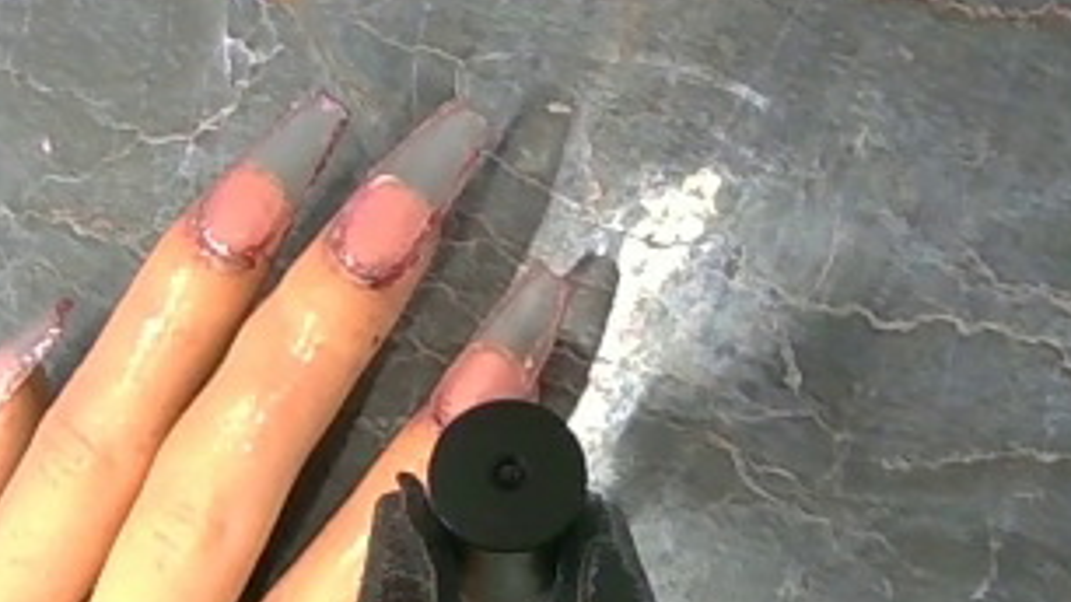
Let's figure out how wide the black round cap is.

1.5 centimeters.

